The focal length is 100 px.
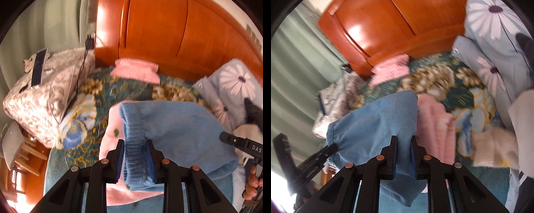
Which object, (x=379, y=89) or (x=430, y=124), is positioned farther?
(x=379, y=89)

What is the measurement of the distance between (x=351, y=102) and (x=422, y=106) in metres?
0.457

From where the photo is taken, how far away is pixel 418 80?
0.357 m

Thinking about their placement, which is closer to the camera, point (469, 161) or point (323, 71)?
point (469, 161)

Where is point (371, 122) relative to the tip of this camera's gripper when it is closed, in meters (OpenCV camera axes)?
(-0.053, -0.020, 0.033)

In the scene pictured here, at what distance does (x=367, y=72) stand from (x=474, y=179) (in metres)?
0.644

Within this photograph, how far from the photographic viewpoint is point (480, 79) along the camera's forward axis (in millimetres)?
228

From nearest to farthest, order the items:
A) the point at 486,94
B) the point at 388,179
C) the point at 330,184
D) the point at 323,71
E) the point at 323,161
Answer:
1. the point at 330,184
2. the point at 388,179
3. the point at 323,161
4. the point at 486,94
5. the point at 323,71

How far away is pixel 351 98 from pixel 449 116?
50.8 cm

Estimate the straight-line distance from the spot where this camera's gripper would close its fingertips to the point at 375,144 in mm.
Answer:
48

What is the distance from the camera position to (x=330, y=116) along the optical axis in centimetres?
42.1

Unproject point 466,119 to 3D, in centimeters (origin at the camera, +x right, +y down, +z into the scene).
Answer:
(15.6, 1.6, 21.2)

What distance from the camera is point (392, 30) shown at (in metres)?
0.331

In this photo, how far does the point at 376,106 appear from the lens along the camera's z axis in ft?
0.573

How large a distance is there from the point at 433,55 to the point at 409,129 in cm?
42.8

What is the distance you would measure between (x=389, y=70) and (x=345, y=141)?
37.2 cm

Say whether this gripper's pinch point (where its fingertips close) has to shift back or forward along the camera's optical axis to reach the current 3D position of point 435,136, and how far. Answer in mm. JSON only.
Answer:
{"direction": "forward", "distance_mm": 23}

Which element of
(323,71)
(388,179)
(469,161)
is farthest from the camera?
(323,71)

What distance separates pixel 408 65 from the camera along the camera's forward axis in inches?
17.67

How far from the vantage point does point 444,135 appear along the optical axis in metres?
0.160

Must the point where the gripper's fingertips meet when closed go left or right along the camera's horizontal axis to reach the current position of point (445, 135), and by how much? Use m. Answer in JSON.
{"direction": "right", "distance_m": 0.074}

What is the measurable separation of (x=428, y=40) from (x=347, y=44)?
0.411 m

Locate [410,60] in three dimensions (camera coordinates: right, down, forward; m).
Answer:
(0.043, -0.261, 0.462)

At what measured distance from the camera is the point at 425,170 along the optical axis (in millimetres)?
65

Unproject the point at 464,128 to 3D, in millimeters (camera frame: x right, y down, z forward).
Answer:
(147, 37, 205)

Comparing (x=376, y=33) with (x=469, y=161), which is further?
(x=376, y=33)

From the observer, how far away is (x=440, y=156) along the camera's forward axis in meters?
0.142
